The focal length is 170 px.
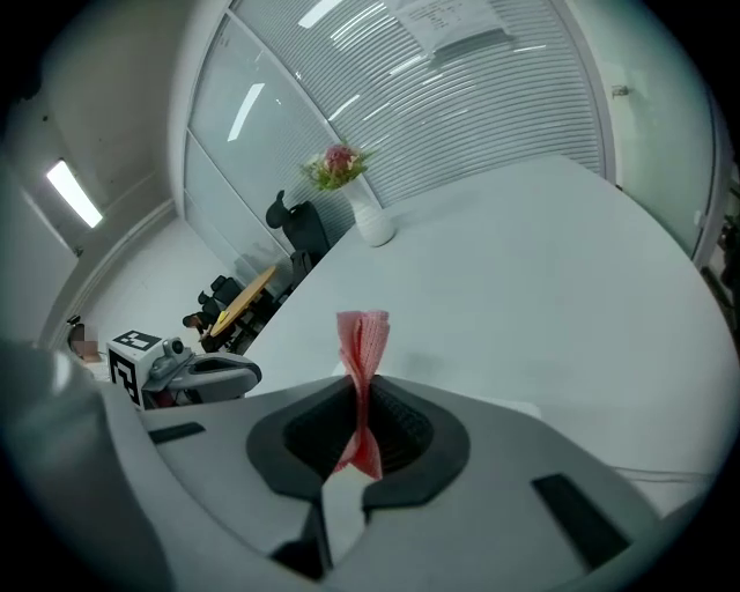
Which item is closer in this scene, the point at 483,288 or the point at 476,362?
the point at 476,362

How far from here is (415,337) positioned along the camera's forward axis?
23.6cm

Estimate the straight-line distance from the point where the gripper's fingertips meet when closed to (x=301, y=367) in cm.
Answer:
27.1

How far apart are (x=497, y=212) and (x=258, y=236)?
6.508ft

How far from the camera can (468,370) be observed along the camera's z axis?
0.164 meters

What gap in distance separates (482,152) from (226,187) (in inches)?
78.67

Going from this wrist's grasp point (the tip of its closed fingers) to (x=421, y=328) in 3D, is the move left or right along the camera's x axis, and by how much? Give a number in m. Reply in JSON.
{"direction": "right", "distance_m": 0.084}

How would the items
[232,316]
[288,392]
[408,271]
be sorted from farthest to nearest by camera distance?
[232,316], [408,271], [288,392]

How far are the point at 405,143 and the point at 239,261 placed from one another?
2.748 m

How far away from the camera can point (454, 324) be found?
0.699ft

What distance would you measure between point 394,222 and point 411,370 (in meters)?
0.551

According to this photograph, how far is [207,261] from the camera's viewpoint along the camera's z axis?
270.0 cm

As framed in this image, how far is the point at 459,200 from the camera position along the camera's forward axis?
462mm

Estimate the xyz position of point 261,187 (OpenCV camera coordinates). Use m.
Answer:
(-0.813, -0.810, 1.118)

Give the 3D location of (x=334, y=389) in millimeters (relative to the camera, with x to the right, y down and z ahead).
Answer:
(-17, 52, 87)

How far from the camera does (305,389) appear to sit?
84 mm

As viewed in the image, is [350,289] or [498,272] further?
[350,289]

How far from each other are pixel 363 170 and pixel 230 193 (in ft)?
5.527

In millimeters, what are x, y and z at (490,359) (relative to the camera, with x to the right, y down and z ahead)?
(132, 71, 157)

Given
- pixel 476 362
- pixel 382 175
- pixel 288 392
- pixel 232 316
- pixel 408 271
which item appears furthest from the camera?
pixel 232 316

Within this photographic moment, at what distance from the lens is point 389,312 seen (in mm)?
301

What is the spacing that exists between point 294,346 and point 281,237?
1.403 m

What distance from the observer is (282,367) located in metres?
0.362

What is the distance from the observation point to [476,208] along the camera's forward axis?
1.236ft

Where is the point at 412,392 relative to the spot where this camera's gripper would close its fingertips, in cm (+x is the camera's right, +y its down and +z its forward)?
(3.1, 0.0, -2.3)

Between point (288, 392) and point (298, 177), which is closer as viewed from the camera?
point (288, 392)

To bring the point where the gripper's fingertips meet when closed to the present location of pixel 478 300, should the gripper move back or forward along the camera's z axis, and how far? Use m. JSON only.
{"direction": "forward", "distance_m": 0.110}
